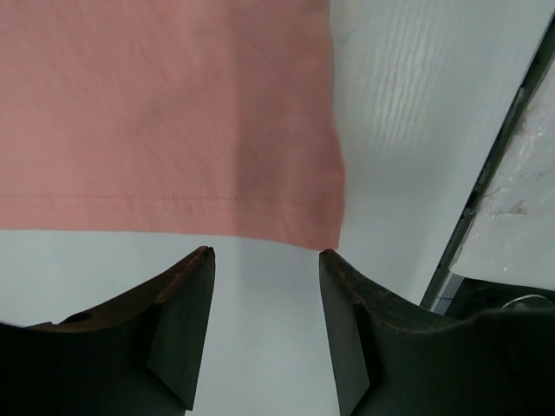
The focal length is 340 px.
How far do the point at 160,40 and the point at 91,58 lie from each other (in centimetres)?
3.4

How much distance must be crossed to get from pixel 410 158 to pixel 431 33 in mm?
54

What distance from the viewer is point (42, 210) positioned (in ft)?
0.645

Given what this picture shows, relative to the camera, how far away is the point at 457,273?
0.196 metres

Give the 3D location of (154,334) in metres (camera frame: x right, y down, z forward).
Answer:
(-0.028, 0.027, 0.076)

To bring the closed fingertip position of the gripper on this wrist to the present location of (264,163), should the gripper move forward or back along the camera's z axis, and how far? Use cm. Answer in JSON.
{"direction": "forward", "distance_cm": 2.0}

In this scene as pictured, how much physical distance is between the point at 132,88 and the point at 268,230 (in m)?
0.098

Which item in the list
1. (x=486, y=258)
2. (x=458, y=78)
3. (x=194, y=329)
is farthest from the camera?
(x=486, y=258)

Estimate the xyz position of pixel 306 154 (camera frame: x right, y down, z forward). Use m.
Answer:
(0.013, -0.028, 0.165)

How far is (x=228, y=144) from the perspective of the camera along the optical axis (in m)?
0.166

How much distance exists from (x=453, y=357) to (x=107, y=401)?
0.059m

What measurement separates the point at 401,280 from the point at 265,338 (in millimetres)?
108

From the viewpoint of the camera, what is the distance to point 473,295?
0.203 metres

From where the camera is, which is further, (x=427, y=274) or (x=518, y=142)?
(x=427, y=274)

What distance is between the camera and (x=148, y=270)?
8.68 inches

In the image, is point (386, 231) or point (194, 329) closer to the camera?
point (194, 329)

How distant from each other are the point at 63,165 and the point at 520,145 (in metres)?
0.226

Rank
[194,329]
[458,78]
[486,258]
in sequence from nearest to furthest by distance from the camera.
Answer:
[194,329]
[458,78]
[486,258]

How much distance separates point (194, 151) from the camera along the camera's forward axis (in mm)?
170

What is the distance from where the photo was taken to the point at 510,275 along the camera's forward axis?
19.0 centimetres

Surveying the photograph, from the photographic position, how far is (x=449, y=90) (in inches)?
5.65

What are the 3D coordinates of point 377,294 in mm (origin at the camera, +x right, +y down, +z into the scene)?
(26, 21, 89)

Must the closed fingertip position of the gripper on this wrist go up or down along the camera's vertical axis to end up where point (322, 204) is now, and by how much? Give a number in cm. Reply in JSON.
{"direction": "up", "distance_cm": 2.1}

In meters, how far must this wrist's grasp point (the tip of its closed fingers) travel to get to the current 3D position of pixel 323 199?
0.046

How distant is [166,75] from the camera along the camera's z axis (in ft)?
0.495

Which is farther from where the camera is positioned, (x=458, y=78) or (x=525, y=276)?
(x=525, y=276)

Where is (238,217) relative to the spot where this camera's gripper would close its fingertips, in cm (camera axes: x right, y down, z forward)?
(-1.7, -1.4, 4.0)
